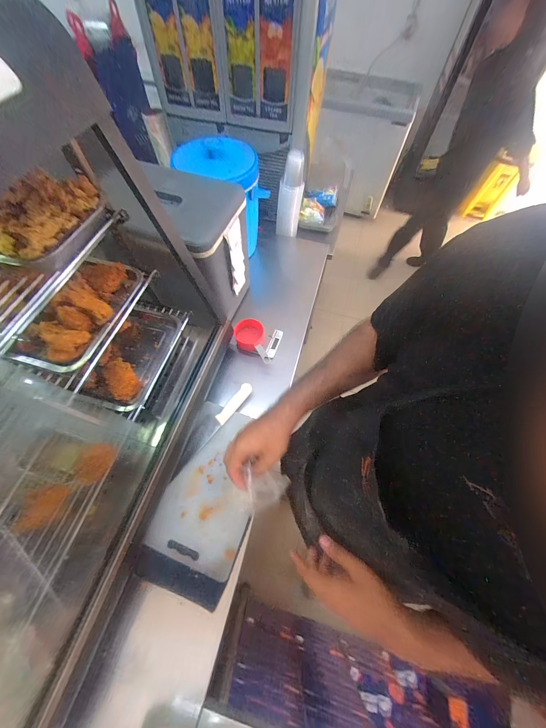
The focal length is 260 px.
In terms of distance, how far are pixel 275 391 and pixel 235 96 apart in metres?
1.002

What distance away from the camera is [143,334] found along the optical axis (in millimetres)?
629

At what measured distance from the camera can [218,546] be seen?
0.583m

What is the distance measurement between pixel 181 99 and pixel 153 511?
1305 mm

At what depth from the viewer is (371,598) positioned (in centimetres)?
35.8

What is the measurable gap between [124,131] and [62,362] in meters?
1.047

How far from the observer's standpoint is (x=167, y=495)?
2.035 ft

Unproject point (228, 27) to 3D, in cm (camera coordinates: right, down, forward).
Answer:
(-11.8, -90.4, 68.9)

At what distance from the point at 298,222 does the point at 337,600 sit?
118.9 centimetres

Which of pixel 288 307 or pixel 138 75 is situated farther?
pixel 288 307

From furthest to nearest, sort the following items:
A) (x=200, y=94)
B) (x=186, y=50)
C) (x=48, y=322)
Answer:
(x=200, y=94) → (x=186, y=50) → (x=48, y=322)

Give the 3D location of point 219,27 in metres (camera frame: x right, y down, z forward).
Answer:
(-0.145, -0.908, 0.693)

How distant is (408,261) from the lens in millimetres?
2187

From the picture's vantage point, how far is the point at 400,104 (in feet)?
5.258

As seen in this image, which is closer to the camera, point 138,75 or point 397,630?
point 397,630

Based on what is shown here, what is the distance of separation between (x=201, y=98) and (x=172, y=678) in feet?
5.765

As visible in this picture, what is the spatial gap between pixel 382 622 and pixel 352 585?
4.9 cm

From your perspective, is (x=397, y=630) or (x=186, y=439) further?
(x=186, y=439)

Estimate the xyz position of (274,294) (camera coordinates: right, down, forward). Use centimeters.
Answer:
(0.9, -38.9, 142.6)

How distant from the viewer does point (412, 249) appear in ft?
6.797

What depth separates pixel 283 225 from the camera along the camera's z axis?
106.0 cm

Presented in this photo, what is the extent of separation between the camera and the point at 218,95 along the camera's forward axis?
34.67 inches

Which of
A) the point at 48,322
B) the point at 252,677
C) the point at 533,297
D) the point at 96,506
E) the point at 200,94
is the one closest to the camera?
the point at 533,297
